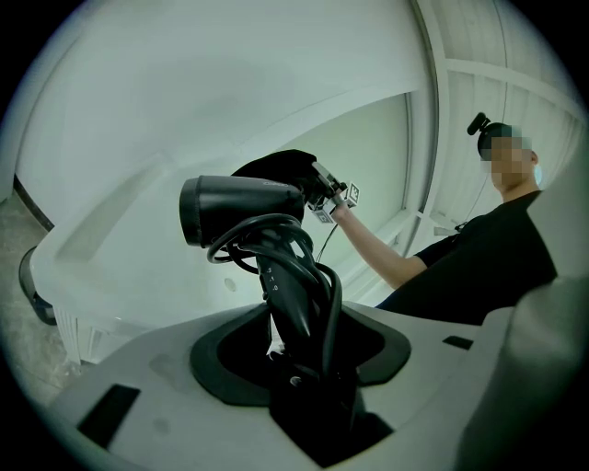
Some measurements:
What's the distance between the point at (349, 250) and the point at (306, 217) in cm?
94.3
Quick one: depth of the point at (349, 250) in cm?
166.7
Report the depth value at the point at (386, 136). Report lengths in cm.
91.8
